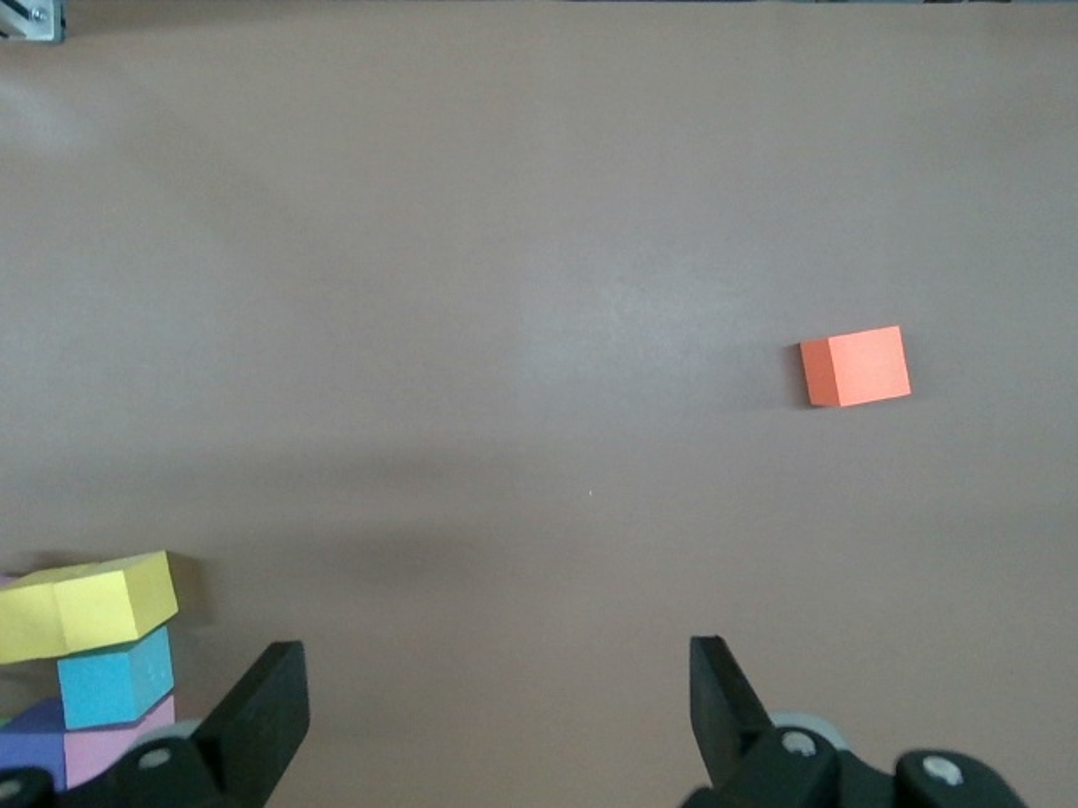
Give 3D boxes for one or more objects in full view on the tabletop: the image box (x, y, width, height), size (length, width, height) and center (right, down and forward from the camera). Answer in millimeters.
orange cube: [800, 325, 111, 82], [72, 59, 57], [270, -31, 568] mm

